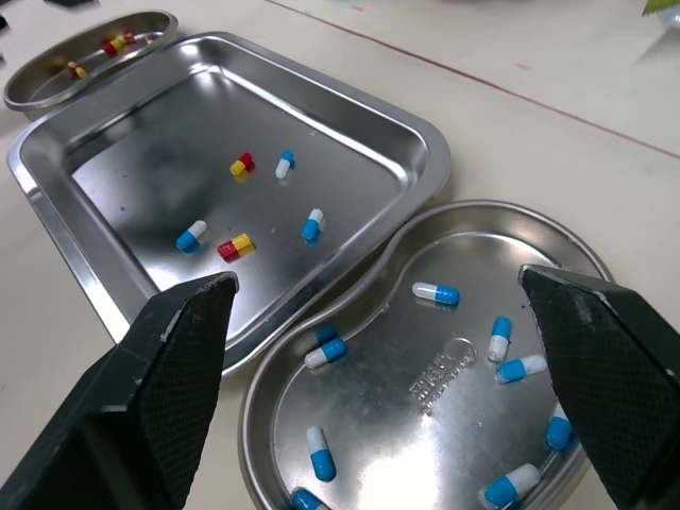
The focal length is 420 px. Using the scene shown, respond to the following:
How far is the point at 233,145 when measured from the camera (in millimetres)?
308

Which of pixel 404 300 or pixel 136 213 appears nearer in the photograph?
pixel 404 300

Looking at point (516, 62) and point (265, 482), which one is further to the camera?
point (516, 62)

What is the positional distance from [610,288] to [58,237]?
0.283m

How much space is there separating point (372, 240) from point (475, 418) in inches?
3.65

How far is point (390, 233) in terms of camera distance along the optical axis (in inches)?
8.22

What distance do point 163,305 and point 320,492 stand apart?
12.4 cm

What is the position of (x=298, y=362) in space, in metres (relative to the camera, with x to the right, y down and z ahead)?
(-0.020, 0.049, 0.191)

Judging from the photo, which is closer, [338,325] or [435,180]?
[338,325]

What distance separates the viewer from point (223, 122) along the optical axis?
32.7 centimetres

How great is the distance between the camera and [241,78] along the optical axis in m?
0.357

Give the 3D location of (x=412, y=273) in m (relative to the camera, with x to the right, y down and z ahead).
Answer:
(0.036, 0.009, 0.210)

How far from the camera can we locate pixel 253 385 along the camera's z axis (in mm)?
172

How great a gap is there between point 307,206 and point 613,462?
8.29 inches

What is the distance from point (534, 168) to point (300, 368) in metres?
0.172

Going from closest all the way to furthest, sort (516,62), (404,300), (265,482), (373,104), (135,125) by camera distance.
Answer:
1. (265,482)
2. (404,300)
3. (373,104)
4. (516,62)
5. (135,125)

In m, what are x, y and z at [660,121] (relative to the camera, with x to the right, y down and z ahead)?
(0.190, -0.080, 0.243)

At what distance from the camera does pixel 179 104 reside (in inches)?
14.02

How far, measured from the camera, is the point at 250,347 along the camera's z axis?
7.17 inches

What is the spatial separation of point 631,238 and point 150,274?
0.262 m

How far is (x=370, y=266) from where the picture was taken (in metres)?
0.206

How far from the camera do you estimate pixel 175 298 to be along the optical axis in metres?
0.077

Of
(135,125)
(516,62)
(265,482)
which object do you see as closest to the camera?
(265,482)
